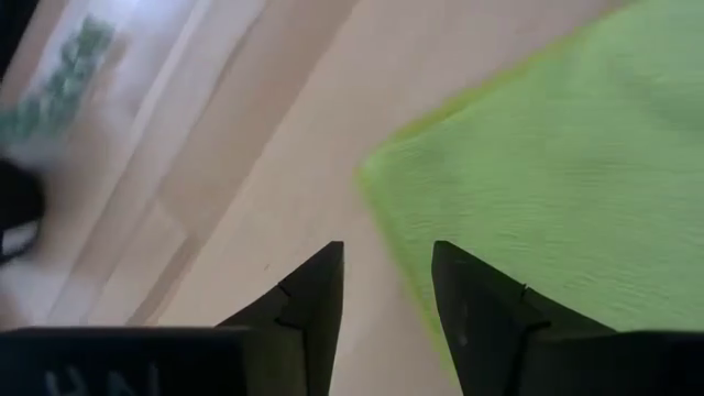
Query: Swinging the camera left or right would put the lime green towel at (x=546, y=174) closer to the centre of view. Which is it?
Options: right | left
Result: right
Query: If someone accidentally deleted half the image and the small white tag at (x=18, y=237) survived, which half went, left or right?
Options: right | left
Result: right
